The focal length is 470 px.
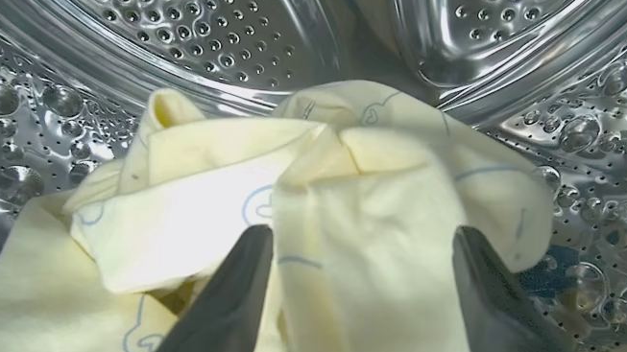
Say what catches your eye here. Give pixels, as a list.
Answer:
- cream-yellow clothes (347, 183)

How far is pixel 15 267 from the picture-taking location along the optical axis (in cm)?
19.0

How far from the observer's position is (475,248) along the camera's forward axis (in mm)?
92

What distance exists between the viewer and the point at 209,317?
0.080 metres

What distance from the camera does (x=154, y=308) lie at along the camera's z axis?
176mm

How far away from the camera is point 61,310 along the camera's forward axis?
7.04 inches

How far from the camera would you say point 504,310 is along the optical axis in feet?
0.254

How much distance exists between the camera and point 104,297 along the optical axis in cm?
18.2
